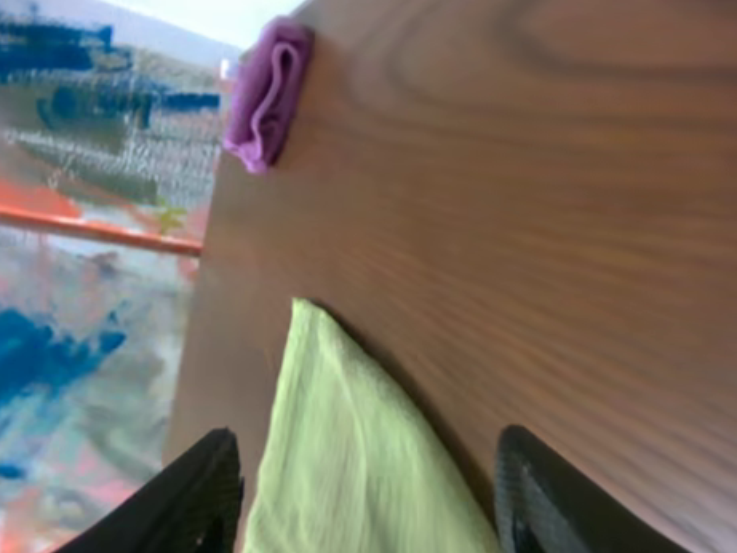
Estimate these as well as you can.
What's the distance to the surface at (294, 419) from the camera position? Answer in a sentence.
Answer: Along the camera's viewing axis, the surface at (294, 419) is 367 millimeters out.
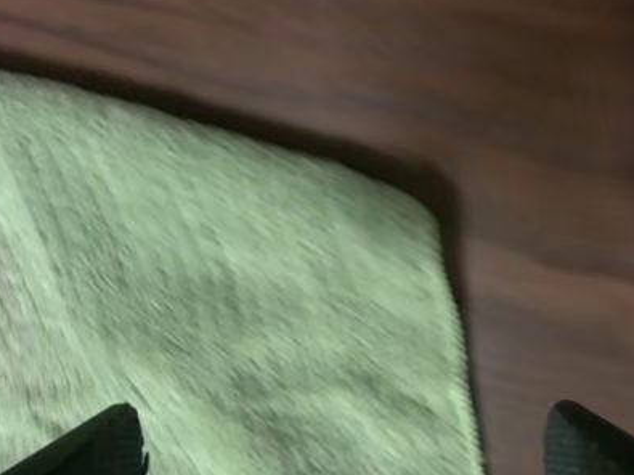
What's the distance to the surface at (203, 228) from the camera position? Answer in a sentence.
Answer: Along the camera's viewing axis, the surface at (203, 228) is 165 millimeters out.
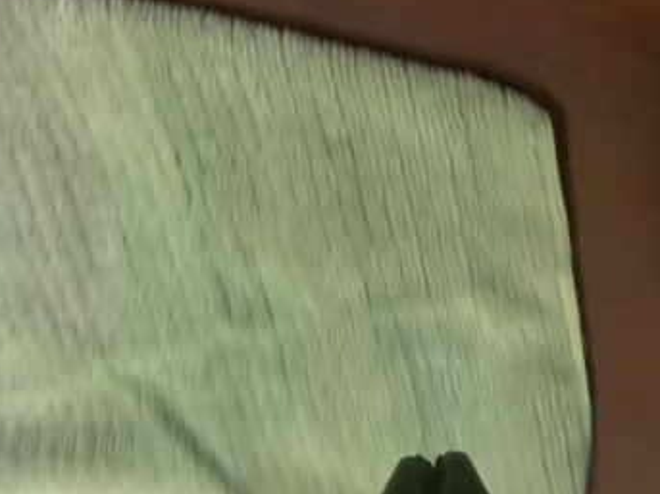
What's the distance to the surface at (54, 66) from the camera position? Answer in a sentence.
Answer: Along the camera's viewing axis, the surface at (54, 66) is 231 millimeters out.
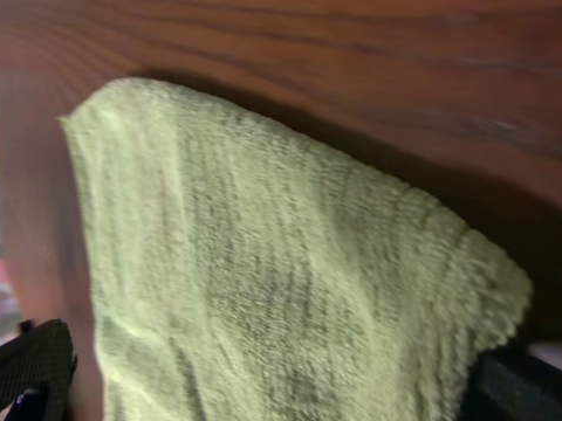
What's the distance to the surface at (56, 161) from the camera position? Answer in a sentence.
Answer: Along the camera's viewing axis, the surface at (56, 161) is 359 millimeters out.
